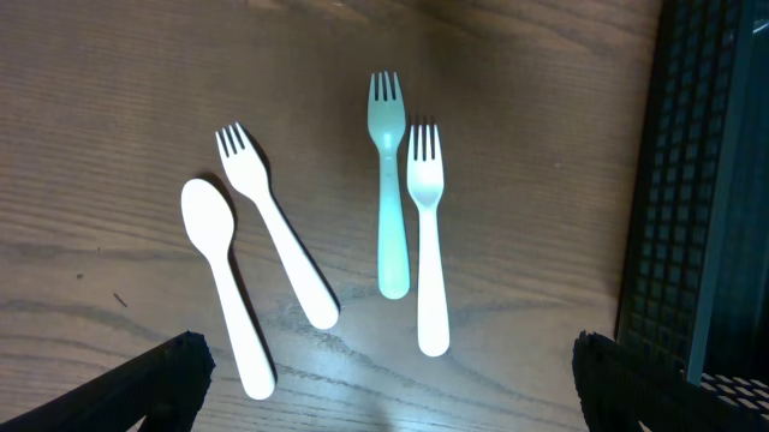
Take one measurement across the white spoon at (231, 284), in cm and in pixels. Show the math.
Physical size ≈ 16.0 cm
Endpoints: (193, 179), (271, 392)
Size in pixels = √((271 − 193)² + (392 − 179)²) = 227 px
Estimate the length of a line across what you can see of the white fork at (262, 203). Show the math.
Physical size ≈ 16.0 cm
Endpoints: (223, 128), (329, 328)
Size in pixels = √((329 − 223)² + (328 − 128)²) = 226 px
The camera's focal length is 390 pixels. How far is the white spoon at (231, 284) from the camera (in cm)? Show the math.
Distance from the camera = focal length × physical size / size in pixels = 390 × 16.0 / 227 = 27.5 cm
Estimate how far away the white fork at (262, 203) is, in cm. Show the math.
Distance from the camera = focal length × physical size / size in pixels = 390 × 16.0 / 226 = 27.6 cm
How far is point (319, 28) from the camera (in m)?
0.277
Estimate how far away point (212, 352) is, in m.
0.279
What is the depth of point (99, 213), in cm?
27.7
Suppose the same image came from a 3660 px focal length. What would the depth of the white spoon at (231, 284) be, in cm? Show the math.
Distance from the camera = focal length × physical size / size in pixels = 3660 × 16.0 / 227 = 258.0 cm
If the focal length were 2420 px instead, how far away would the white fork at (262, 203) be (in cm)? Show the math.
Distance from the camera = focal length × physical size / size in pixels = 2420 × 16.0 / 226 = 171.3 cm
